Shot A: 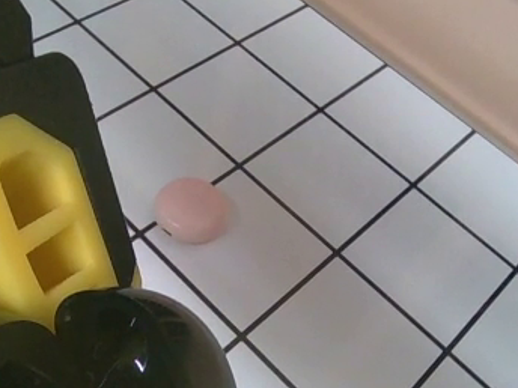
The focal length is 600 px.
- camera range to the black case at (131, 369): 3.1 inches
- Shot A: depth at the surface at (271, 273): 16.1 inches
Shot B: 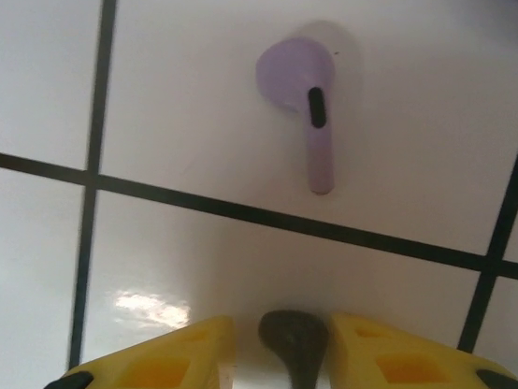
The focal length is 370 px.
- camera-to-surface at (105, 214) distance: 3.8 inches
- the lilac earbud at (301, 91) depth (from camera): 3.0 inches
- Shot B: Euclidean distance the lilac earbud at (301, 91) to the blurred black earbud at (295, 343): 2.3 inches
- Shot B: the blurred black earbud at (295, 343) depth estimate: 3.5 inches
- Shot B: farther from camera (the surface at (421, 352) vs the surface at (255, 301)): The surface at (255, 301)
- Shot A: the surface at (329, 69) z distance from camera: 21.7 inches
